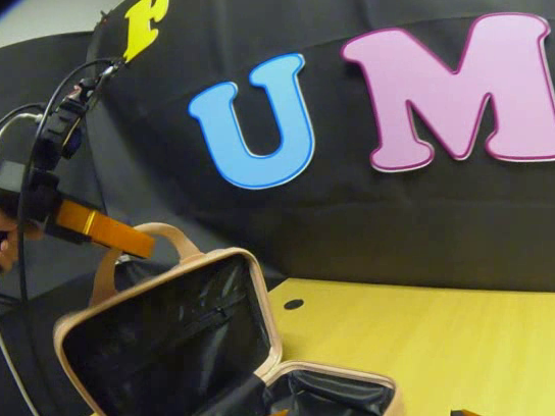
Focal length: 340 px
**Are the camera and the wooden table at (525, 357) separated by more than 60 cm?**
no

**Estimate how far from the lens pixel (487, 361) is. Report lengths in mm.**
383 mm

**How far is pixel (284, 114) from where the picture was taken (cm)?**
63 cm

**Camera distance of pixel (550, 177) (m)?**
0.40 m

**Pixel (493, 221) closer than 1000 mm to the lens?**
yes

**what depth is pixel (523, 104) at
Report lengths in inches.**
15 in

